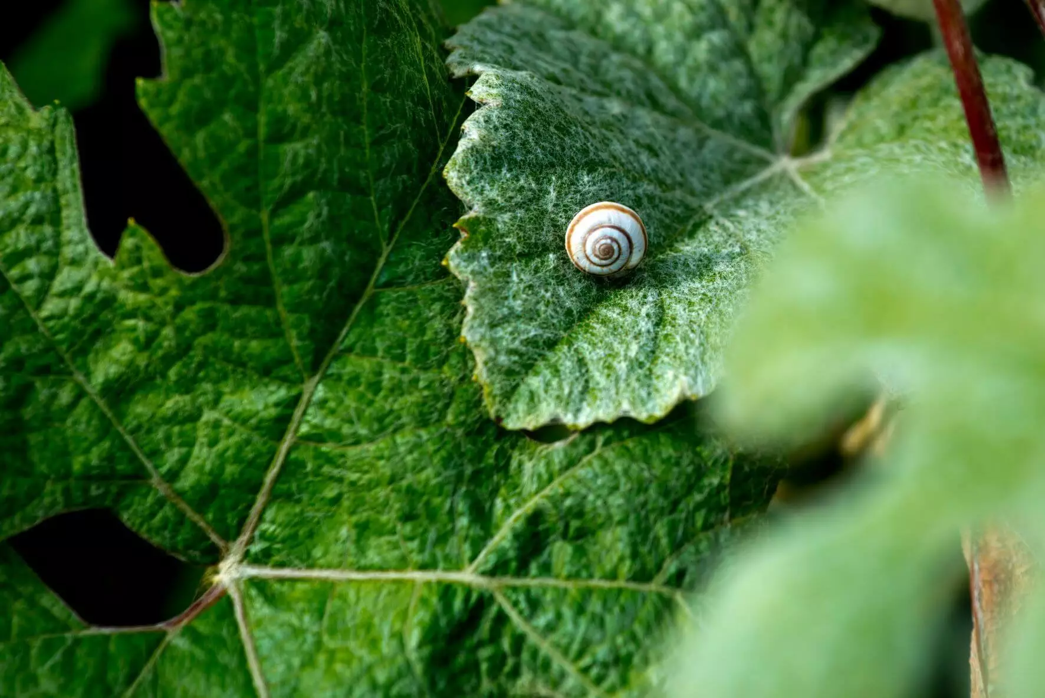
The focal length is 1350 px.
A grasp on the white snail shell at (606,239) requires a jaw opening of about 0.5 inches.
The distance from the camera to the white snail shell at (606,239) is 8.5 inches.
